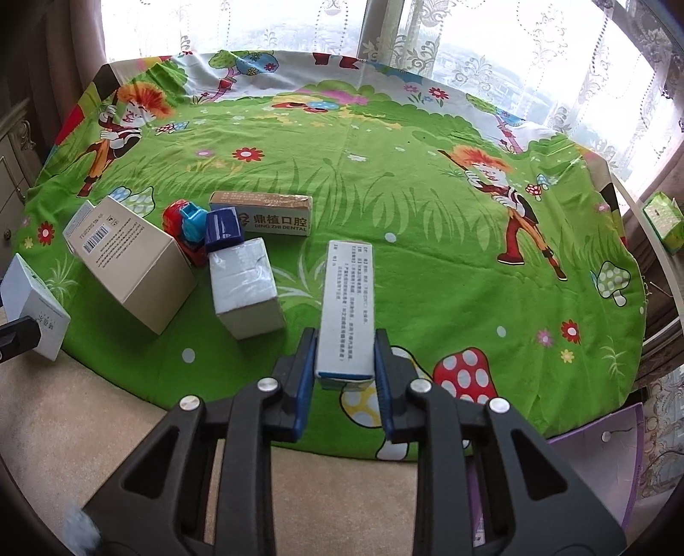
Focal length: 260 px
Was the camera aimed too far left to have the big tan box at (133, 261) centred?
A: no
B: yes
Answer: A
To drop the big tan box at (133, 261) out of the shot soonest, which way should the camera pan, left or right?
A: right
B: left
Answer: A
